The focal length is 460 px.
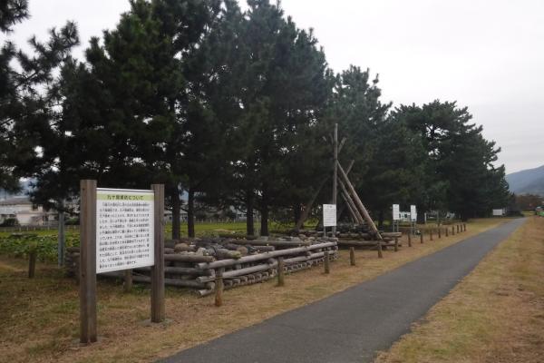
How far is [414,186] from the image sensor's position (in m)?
33.0

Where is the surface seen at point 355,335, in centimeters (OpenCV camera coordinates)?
(117, 215, 644)

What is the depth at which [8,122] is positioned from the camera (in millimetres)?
9578

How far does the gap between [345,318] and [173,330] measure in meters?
2.76

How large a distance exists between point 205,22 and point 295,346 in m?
12.7

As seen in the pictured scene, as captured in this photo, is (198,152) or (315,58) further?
(315,58)

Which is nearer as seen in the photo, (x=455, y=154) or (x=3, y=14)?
(x=3, y=14)

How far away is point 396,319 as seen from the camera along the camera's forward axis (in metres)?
7.38

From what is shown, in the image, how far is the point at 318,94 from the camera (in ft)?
73.5

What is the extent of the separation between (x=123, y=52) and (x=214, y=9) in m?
5.20

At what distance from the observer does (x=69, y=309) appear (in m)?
8.64

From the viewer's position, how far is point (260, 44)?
2014 centimetres

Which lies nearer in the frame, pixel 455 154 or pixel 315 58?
pixel 315 58

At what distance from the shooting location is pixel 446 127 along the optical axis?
2072 inches

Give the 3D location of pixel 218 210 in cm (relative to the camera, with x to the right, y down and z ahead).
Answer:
(-254, 135, 2166)

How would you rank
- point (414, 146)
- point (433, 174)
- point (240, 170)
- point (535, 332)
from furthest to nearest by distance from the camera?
1. point (433, 174)
2. point (414, 146)
3. point (240, 170)
4. point (535, 332)

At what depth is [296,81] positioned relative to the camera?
20.8 meters

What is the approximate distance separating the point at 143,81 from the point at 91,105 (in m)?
1.48

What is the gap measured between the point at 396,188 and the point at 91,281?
1035 inches

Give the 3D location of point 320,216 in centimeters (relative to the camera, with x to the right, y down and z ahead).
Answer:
(284, 204, 2691)

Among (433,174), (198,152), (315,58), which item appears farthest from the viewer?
(433,174)

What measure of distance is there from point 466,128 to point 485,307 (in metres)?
49.5

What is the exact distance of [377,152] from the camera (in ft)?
102
